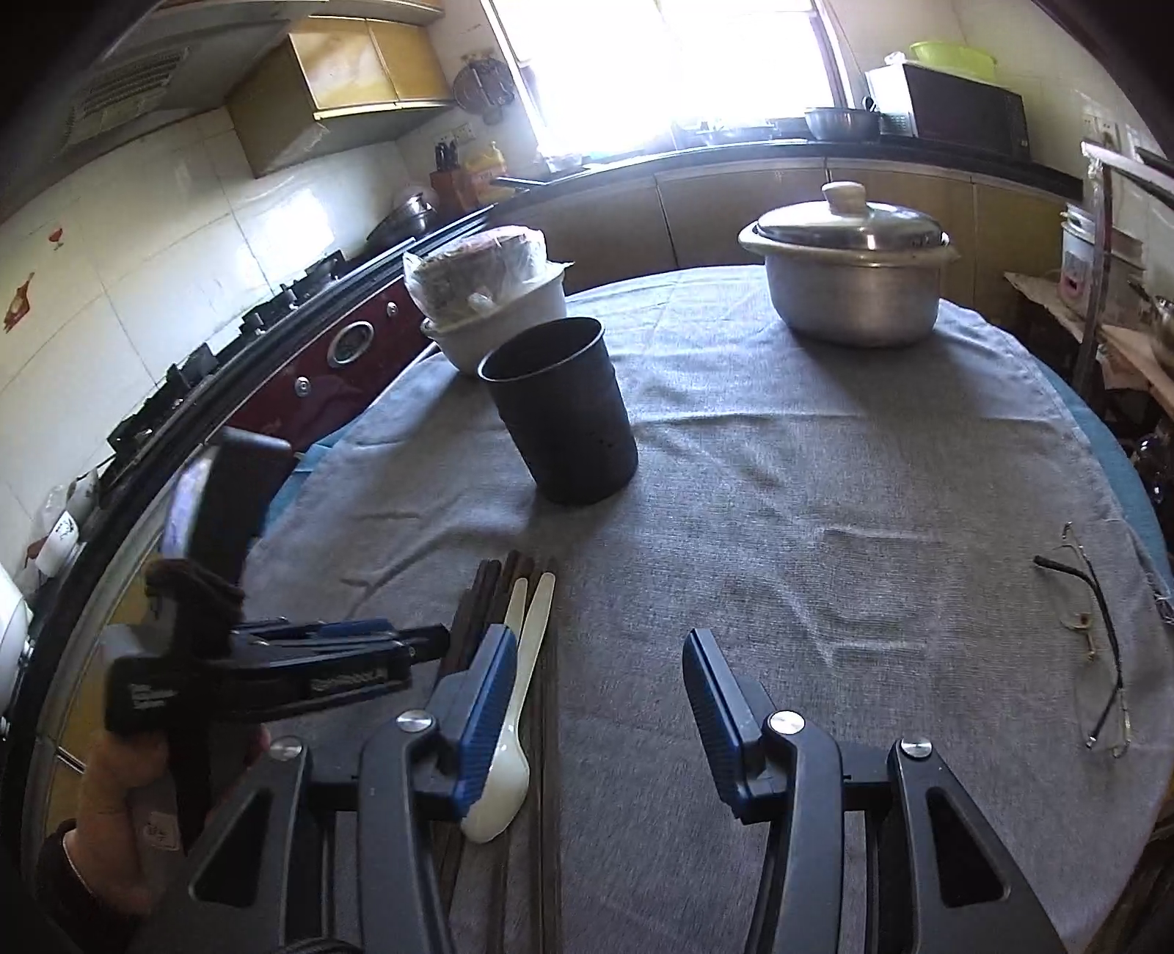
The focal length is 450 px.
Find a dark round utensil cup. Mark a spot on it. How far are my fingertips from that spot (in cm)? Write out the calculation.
Where the fingertips would meet: pixel (598, 640), depth ≈ 12.9 cm
Dark round utensil cup: pixel (552, 382), depth ≈ 23.6 cm
Forward = object depth - fingertip depth = 23.6 - 12.9 = 10.7 cm
Right of the fingertips ≈ -2.4 cm
Down from the fingertips ≈ -10.9 cm
Straight-line distance = sqrt(forward^2 + right^2 + down^2) = sqrt(10.7^2 + (-2.4)^2 + (-10.9)^2) = 15.5 cm
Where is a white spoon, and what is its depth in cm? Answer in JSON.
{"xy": [507, 780], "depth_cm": 17.2}
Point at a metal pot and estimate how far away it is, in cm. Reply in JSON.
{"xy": [853, 269], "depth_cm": 27.3}
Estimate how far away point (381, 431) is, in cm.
49.9
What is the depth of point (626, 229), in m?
0.97
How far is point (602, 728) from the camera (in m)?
0.19
